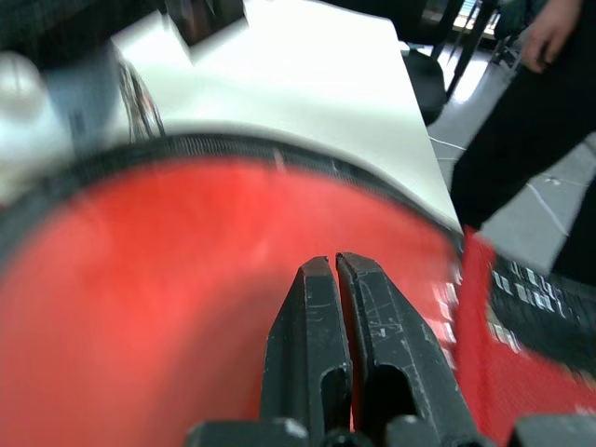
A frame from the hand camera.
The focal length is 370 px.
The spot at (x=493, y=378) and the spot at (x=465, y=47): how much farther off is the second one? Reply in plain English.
The extra depth of the spot at (x=465, y=47) over the spot at (x=493, y=378) is 31.8in.

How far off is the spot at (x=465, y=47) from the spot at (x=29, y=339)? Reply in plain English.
The spot at (x=29, y=339) and the spot at (x=465, y=47) sit about 42.5in from each other.

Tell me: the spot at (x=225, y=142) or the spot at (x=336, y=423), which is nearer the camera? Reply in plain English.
Of the two, the spot at (x=225, y=142) and the spot at (x=336, y=423), the one nearest the camera is the spot at (x=336, y=423).

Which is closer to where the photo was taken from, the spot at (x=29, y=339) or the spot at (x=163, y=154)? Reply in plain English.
Measured from the camera, the closer of the spot at (x=29, y=339) and the spot at (x=163, y=154) is the spot at (x=29, y=339).

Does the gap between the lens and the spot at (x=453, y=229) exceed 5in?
yes

